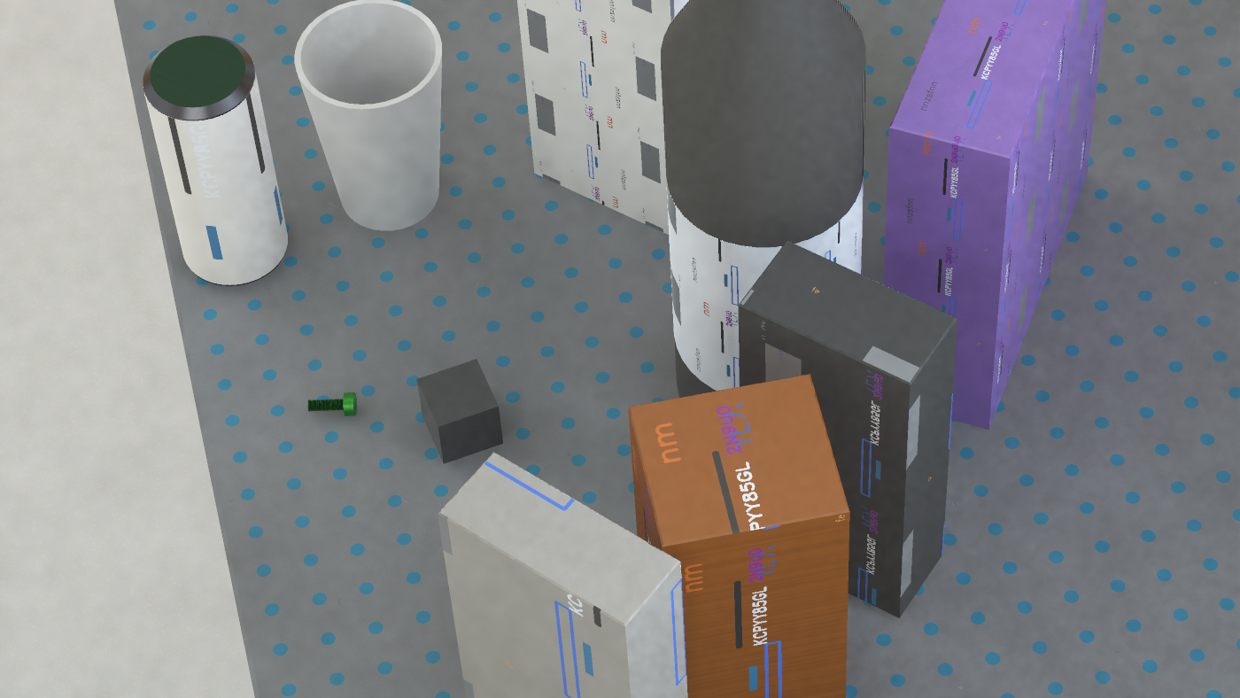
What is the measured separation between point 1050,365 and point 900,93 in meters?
0.19

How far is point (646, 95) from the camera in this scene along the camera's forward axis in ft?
5.15

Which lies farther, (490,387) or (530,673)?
(490,387)

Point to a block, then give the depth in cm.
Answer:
(460, 411), 155.0 cm

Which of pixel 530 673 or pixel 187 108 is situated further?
pixel 187 108

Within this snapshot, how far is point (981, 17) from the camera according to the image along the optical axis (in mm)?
1456

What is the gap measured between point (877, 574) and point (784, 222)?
173 millimetres

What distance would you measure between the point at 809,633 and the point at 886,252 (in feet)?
0.65

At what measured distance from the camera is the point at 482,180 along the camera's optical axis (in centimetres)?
167.5

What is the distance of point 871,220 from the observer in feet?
5.41

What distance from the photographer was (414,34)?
1613mm

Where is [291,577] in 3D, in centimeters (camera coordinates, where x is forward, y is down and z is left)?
(153.4, 10.6, 15.3)

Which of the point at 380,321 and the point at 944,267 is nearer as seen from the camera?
the point at 944,267

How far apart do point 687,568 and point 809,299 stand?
0.14 m

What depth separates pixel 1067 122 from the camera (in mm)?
1544

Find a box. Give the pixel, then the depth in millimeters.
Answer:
(864, 406), 1392 millimeters

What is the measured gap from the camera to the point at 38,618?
94.12 inches

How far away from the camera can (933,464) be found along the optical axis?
1.45 meters

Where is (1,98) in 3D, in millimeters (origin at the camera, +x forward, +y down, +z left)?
(2697, -205, 507)
